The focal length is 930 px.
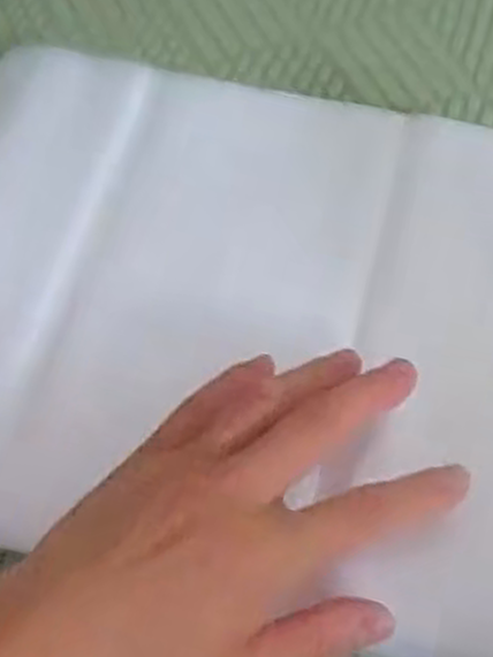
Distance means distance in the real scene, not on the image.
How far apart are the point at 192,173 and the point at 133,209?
36 millimetres

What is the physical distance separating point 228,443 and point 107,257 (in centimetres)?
13.9

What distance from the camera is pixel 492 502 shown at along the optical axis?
15.67 inches

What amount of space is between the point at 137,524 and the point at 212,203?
0.603ft

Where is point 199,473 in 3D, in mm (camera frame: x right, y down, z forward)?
(-17, 52, 344)

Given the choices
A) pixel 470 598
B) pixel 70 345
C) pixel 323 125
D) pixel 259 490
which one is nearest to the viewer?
pixel 259 490

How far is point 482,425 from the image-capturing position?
0.411 m

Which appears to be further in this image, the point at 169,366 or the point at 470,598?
the point at 169,366

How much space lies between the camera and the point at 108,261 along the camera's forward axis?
448 mm

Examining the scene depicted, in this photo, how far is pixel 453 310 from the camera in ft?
1.415

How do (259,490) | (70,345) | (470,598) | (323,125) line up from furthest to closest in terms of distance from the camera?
(323,125) > (70,345) > (470,598) > (259,490)

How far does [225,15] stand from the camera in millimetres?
523

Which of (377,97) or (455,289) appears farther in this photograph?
(377,97)

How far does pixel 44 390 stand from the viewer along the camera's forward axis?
1.405 ft

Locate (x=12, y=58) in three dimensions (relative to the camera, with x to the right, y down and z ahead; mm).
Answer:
(-132, -153, 520)

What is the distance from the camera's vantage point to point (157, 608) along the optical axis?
0.315m

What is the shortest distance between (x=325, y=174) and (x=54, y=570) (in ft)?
0.770

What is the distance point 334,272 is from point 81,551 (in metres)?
0.182

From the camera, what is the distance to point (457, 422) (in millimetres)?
412

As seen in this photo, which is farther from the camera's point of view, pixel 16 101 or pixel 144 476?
pixel 16 101

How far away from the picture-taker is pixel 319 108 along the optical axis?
485 mm

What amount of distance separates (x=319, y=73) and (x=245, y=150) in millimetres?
68

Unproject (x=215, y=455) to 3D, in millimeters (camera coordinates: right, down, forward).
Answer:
(-11, 46, 348)
